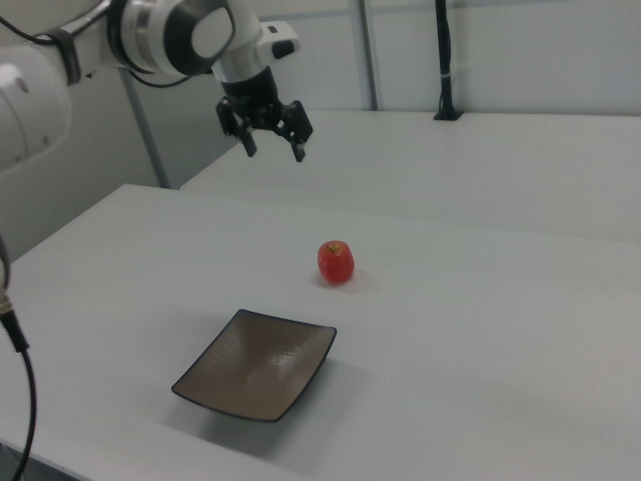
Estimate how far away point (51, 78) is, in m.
0.582
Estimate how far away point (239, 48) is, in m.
0.809
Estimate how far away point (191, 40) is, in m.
0.714
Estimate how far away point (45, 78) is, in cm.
57.6
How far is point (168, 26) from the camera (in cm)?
70.4
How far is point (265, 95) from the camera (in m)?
0.879
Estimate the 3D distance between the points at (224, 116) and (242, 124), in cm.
3.5
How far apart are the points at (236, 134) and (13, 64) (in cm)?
44.0
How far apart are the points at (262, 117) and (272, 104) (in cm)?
2.7
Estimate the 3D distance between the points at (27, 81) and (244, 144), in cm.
45.2
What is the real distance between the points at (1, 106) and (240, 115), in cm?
43.2
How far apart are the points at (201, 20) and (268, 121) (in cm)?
22.4
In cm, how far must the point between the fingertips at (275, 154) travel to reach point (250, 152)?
4.4
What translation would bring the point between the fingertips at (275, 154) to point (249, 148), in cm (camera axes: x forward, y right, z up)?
0.6, -4.3, 1.1
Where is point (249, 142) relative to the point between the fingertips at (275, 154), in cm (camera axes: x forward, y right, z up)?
0.4, -4.3, 2.0
